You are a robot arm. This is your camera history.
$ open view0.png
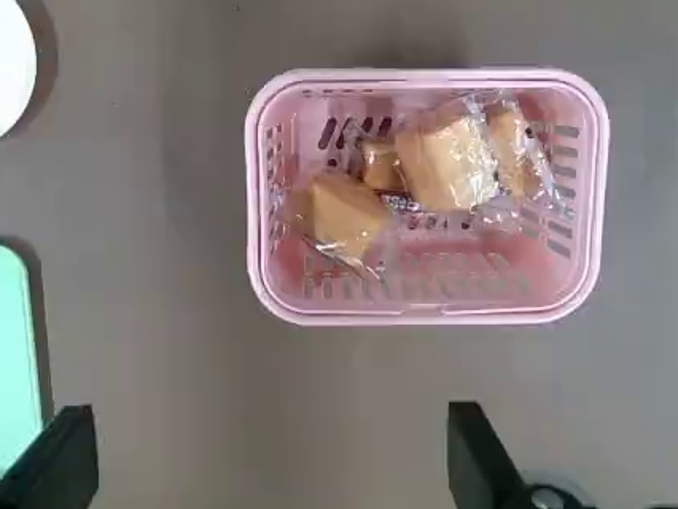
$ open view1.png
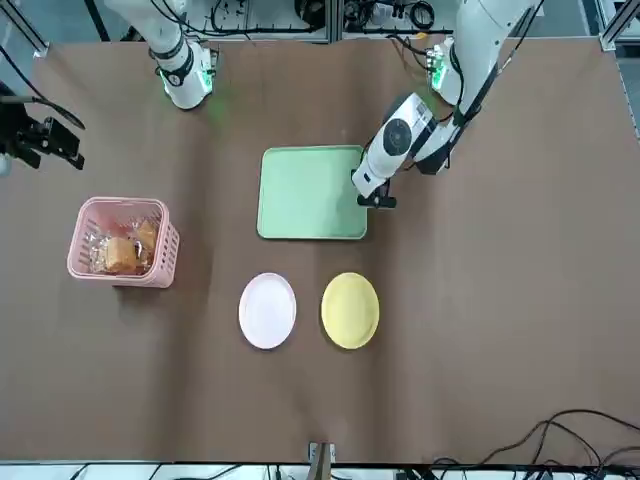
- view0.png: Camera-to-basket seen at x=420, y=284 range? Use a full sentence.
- From where the picture was taken, the basket seen at x=420, y=284 is about 55.1 centimeters away.
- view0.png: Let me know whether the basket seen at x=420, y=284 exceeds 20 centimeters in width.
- yes
